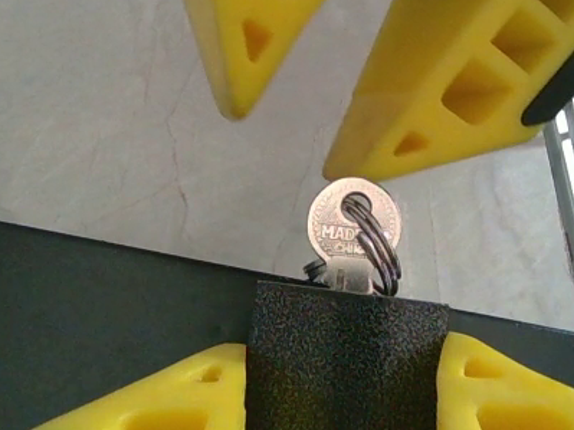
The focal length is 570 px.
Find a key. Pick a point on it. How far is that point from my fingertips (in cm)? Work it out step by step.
Where the fingertips would meet: pixel (340, 378), depth ≈ 9.3 cm
Key: pixel (335, 238), depth ≈ 9.8 cm
Ahead = object depth − fingertip depth = 9.8 − 9.3 = 0.5 cm
Right of the fingertips ≈ -0.1 cm
Down from the fingertips ≈ -2.2 cm
Distance = √(ahead² + right² + down²) = √(0.5² + (-0.1)² + (-2.2)²) = 2.3 cm
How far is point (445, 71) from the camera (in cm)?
9.9
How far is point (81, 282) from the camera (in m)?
0.104
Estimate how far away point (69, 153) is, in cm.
29.0
